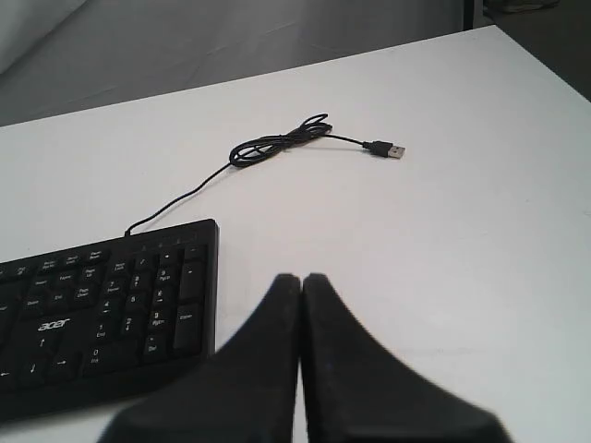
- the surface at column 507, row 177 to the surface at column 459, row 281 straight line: 12.4 centimeters
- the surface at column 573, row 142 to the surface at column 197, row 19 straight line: 86.2 centimeters
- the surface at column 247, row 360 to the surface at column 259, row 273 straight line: 28.0 centimeters
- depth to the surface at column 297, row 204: 40.9 centimeters
